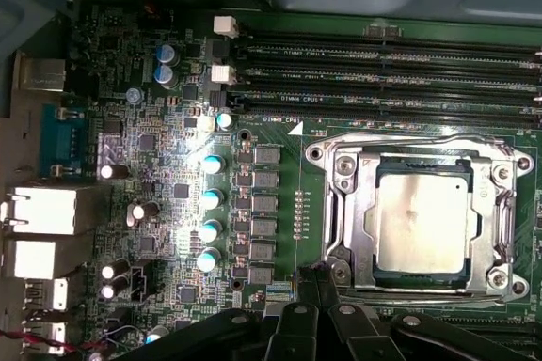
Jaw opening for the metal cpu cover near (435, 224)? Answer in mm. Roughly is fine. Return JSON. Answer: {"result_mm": 83}
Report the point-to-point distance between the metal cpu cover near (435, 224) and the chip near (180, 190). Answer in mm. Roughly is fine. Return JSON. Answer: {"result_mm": 112}
